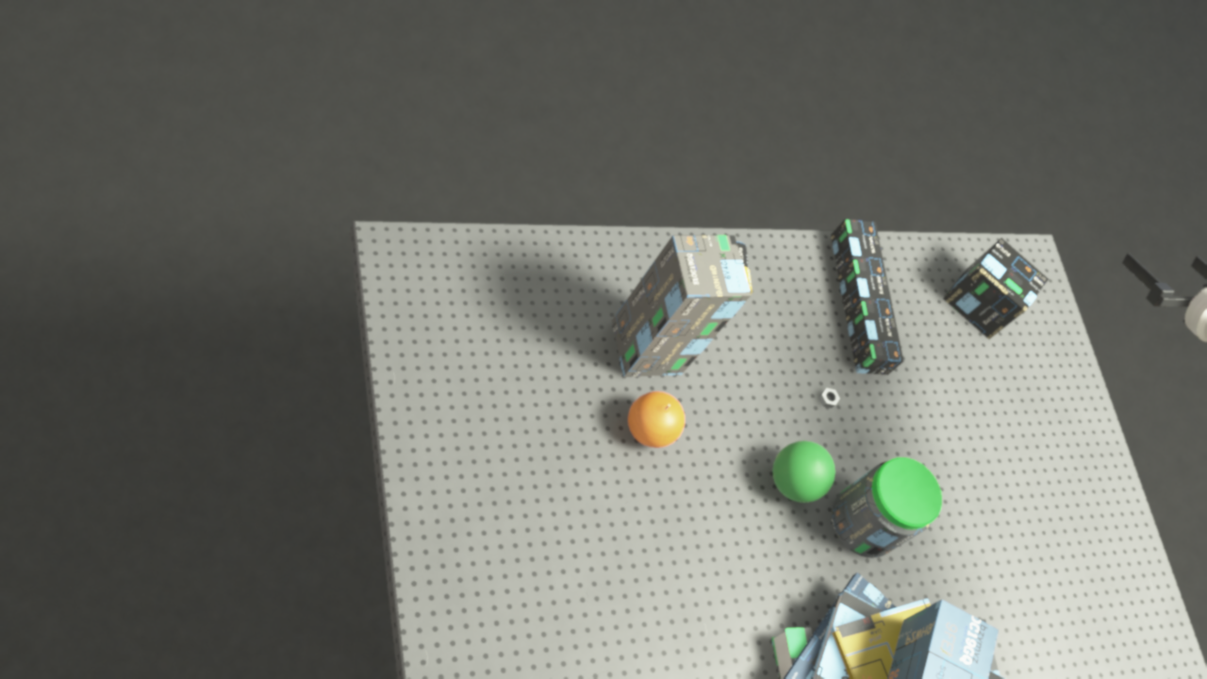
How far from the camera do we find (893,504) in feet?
4.52

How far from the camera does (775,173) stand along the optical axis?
290.1 cm

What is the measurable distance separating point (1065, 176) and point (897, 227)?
0.54 metres

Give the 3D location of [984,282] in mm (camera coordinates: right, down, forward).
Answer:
(461, -69, 1607)

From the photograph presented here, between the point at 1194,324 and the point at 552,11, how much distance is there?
74.37 inches

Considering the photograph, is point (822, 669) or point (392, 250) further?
point (392, 250)

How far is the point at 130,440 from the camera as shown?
85.89 inches

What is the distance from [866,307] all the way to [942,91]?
1.79 m

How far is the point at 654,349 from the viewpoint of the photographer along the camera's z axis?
1.41 metres

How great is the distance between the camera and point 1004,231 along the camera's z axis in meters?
3.05

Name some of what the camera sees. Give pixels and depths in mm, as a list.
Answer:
- nut (826,401): 1527 mm

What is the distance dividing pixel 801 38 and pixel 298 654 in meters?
1.83

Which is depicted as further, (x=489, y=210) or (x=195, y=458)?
(x=489, y=210)

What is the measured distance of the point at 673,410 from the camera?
1402mm

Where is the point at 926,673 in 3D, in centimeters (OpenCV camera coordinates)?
(30.5, 31.6, 125.8)

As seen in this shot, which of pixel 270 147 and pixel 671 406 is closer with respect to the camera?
pixel 671 406

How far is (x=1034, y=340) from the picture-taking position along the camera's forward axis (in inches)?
66.40

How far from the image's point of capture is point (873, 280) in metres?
1.59
